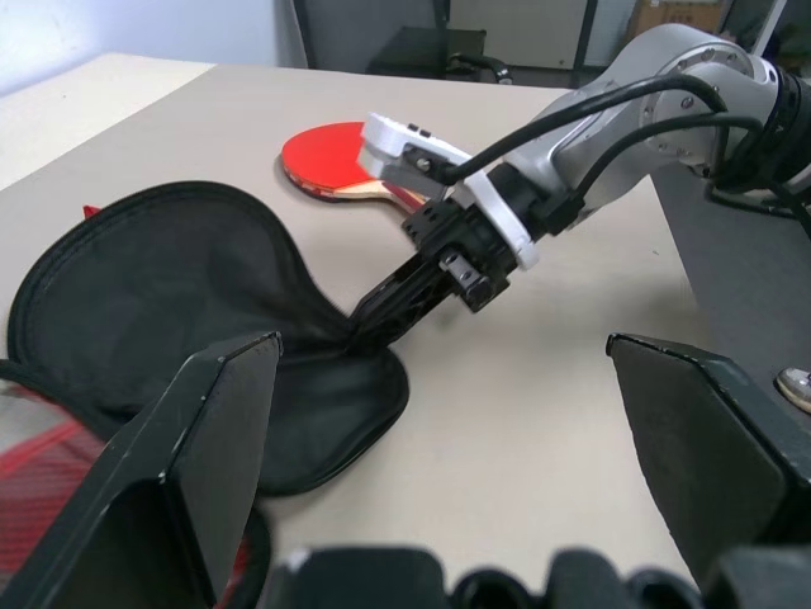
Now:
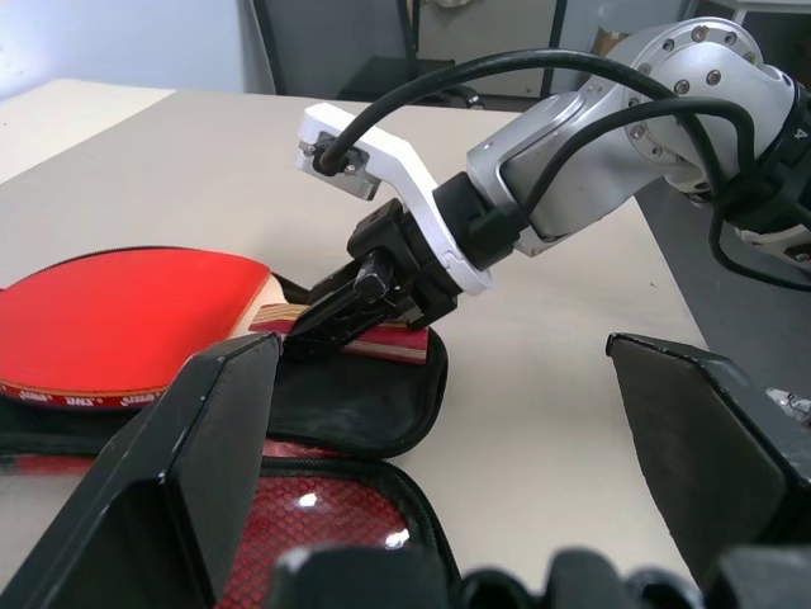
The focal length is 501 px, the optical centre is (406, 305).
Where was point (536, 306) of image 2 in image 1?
[550, 272]
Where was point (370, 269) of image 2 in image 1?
moved
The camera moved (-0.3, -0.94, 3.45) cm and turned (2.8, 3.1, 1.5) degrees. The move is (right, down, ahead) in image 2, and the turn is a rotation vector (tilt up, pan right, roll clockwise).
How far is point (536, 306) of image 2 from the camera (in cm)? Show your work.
Same point in image 1: (550, 272)
Lens distortion: small
Corrected for the turn = (550, 272) rotated by (-2.8, -3.1, -1.5) degrees = (520, 293)
Parallax in x = 520 − 536 = -16 px
Pixels from centre = 520 − 406 = 114 px
Depth = (focal length × move right − pixels from centre × move ahead) ÷ parallax = (501 × (-0.3) − 114 × 3.45) ÷ (-16) = (-150.3 − 393.3) ÷ (-16) = -543.6 ÷ (-16) = 34.0 cm
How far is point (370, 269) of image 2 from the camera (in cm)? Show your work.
Same point in image 1: it moved, so can't triangulate
Depth by eye ≈ 21.7 cm
